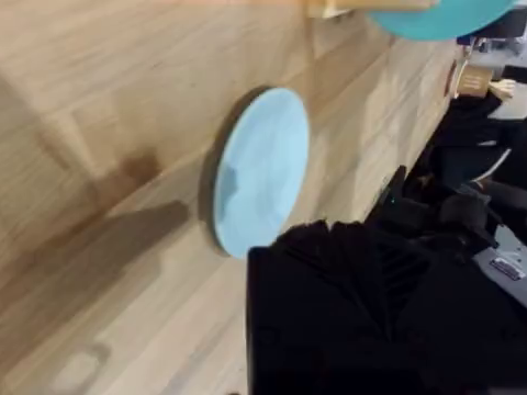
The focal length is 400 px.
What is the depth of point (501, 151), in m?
1.601
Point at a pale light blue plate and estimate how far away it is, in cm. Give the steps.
Pixel: (261, 170)
Edge pixels: (233, 255), (288, 89)
Apparent size = sqrt((288 - 233)**2 + (255 - 89)**2) = 175 px
Real size ~ 11.2 cm
Distance from the camera = focal length * real size / apparent size = 400 * 11.2 / 175 = 25.6 cm
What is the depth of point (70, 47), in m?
0.136
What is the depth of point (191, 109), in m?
0.196
